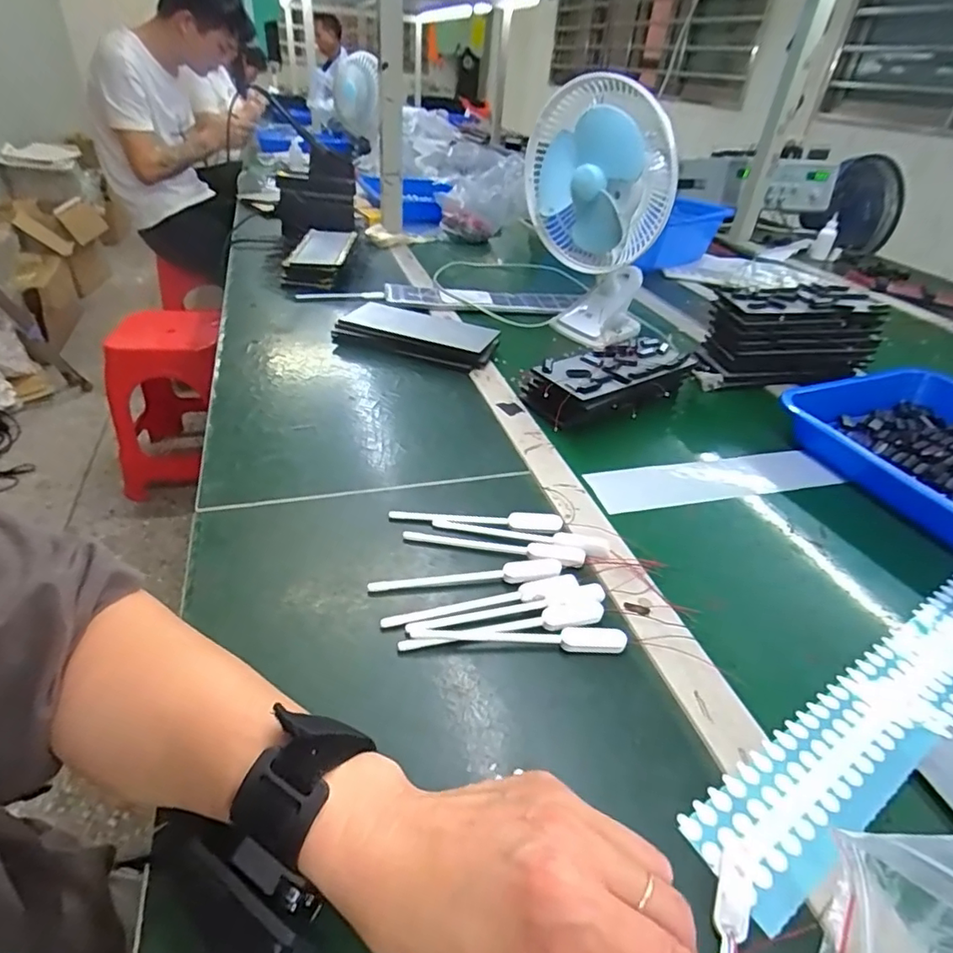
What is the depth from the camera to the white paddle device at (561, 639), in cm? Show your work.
Edges: (412, 641), (627, 641)
Actual size parallel to the image plane ~ 14.5 cm
Size in the image = 627 - 412 = 215 px
Focal length ~ 550 px
Depth = focal length * actual size / size in the image = 550 * 14.5 / 215 = 37.1 cm
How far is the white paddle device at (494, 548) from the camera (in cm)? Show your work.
Edges: (406, 531), (585, 559)
Actual size parallel to the image plane ~ 14.6 cm
Size in the image = sqrt((585 - 406)**2 + (559 - 531)**2) = 181 px
Depth = focal length * actual size / size in the image = 550 * 14.6 / 181 = 44.4 cm
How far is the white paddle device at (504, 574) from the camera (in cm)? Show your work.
Edges: (366, 589), (562, 567)
Actual size parallel to the image plane ~ 14.8 cm
Size in the image = sqrt((562 - 366)**2 + (589 - 567)**2) = 197 px
Depth = focal length * actual size / size in the image = 550 * 14.8 / 197 = 41.3 cm
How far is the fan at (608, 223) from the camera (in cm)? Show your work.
Edges: (601, 70), (601, 347)
Actual size parallel to the image plane ~ 37.8 cm
Size in the image = 347 - 70 = 277 px
Depth = focal length * actual size / size in the image = 550 * 37.8 / 277 = 75.1 cm
